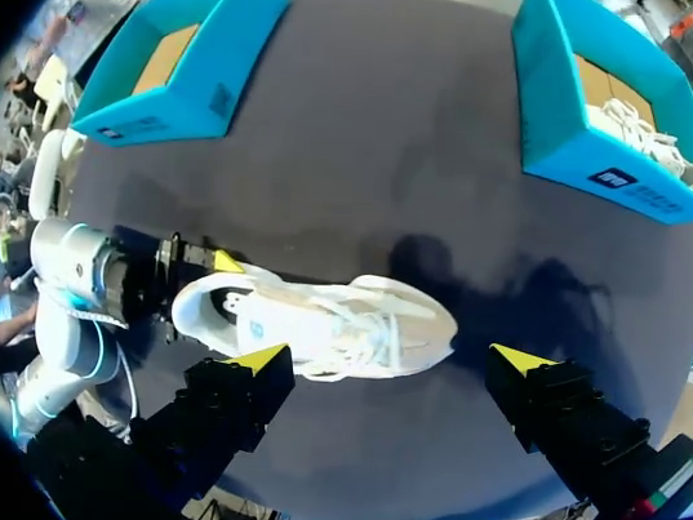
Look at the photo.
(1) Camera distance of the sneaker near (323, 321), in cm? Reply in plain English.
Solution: Seen from the camera, the sneaker near (323, 321) lies at a depth of 21.3cm.
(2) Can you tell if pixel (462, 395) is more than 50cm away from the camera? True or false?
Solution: false
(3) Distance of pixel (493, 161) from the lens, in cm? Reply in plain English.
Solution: Relative to the camera, pixel (493, 161) sits at a depth of 28.3cm.
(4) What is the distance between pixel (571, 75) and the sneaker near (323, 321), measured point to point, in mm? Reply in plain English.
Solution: The actual distance between pixel (571, 75) and the sneaker near (323, 321) is close to 323mm.
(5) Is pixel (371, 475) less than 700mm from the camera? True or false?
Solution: true
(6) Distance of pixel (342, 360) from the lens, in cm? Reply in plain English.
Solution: The z-distance from the camera to pixel (342, 360) is 22.0cm.
